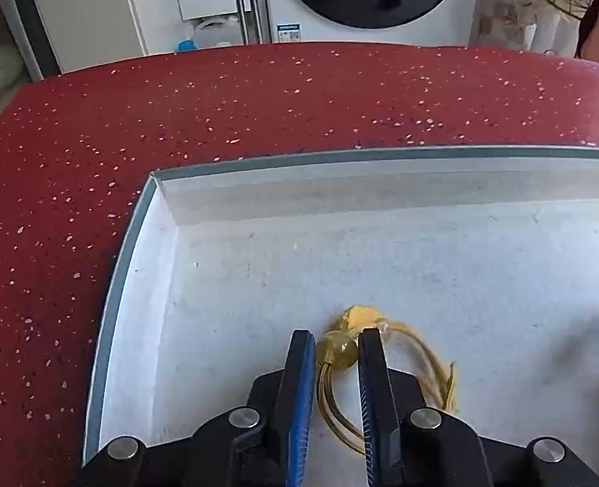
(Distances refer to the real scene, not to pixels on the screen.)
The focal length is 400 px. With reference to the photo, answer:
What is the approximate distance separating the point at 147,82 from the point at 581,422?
0.353 meters

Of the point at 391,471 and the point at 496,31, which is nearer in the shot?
the point at 391,471

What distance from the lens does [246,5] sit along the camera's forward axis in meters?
0.804

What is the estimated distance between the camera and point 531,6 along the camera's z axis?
27.33 inches

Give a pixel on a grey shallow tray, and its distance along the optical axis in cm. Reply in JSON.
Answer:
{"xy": [154, 211], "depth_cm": 16.2}

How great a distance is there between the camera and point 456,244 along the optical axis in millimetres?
165

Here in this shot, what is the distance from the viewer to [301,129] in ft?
0.756

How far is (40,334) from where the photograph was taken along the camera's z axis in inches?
6.43

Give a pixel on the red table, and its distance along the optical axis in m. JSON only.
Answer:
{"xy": [12, 250], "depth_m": 0.198}

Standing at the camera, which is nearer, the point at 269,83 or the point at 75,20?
the point at 269,83

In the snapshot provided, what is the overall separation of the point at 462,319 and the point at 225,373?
9.4 centimetres

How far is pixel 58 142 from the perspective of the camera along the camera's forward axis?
25.8 centimetres

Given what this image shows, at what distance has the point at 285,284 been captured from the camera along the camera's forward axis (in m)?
0.163

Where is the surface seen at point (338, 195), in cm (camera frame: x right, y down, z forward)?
(1.7, -2.1, 17.4)

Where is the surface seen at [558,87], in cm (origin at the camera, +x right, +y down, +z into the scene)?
(20.0, -12.3, 24.6)

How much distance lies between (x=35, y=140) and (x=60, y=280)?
0.162m

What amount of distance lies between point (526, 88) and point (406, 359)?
0.754 feet

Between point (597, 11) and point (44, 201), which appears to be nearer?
point (44, 201)

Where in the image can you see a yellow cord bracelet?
(424, 366)

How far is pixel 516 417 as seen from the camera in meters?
0.118
